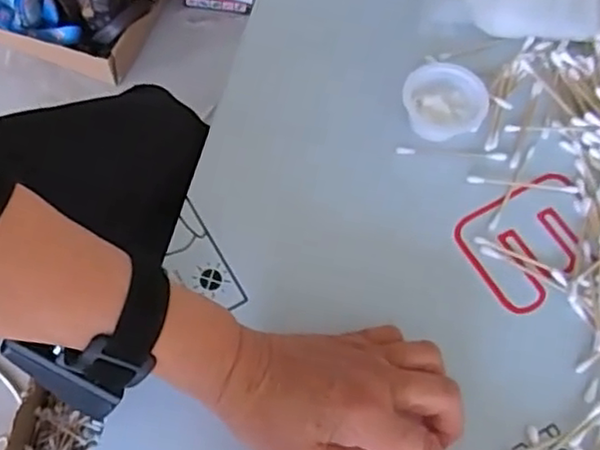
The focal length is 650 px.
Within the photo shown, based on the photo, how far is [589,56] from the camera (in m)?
0.486

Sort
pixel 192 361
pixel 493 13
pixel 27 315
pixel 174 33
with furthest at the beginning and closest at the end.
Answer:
1. pixel 174 33
2. pixel 493 13
3. pixel 192 361
4. pixel 27 315

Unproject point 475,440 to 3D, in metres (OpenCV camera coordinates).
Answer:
(0.099, 0.123, 0.387)

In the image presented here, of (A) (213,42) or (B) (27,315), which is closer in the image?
(B) (27,315)

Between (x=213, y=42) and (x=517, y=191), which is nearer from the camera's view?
(x=517, y=191)

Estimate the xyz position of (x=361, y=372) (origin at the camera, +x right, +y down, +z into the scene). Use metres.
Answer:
(0.030, 0.076, 0.340)

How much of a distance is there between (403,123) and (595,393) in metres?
0.202

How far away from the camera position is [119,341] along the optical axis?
0.993 ft

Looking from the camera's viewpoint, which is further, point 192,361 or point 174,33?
point 174,33

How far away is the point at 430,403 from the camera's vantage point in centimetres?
35.0

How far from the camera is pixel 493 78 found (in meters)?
0.480

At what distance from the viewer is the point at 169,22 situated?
41.34 inches

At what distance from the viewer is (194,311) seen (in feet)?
1.111

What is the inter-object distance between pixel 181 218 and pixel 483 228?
19.8cm

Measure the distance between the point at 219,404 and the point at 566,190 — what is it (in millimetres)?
271

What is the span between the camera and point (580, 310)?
41.7 centimetres

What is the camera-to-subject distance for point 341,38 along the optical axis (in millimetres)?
502

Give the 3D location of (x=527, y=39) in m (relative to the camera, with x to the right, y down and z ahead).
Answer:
(0.161, -0.133, 0.490)

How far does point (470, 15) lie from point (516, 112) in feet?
0.274

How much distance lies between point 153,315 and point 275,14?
27.9 centimetres

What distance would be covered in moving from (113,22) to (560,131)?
69.7cm

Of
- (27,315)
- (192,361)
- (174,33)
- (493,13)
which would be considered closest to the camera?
(27,315)

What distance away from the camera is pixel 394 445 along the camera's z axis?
13.15 inches
